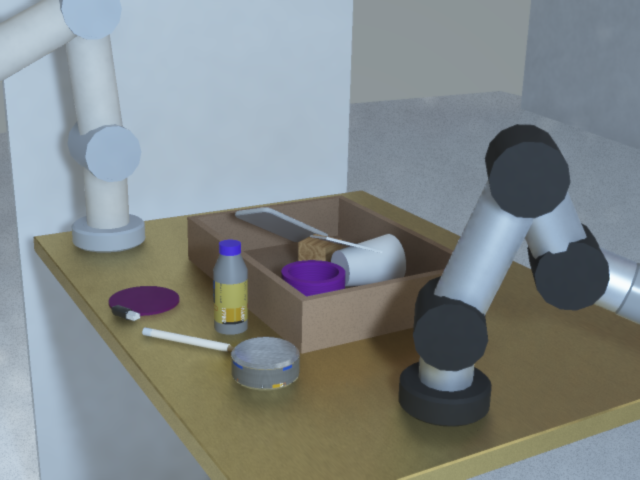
The extra depth of the spot at column 620, row 75 over the cup at pixel column 372, row 261 is 4.2 meters.
The direct distance between the plug at pixel column 124, row 313 and the spot at column 273, row 267 works out to 0.3 meters.
In camera coordinates, the plug at pixel column 124, row 313 has a depth of 1.3 meters.
The picture puts the pen at pixel column 187, row 339 at a depth of 1.2 meters.
Of the pair the spot at column 130, row 172 and the spot at column 195, row 70, the one farther out is the spot at column 195, row 70.
The front-to-back separation from the spot at column 448, row 351 back to the spot at column 86, row 159 is 0.5 meters.
As far as I can tell, the coaster at pixel column 146, row 299 is 1.3 meters from the camera.
From the viewpoint of this photo, the spot at column 273, row 267 is 1.5 meters away.
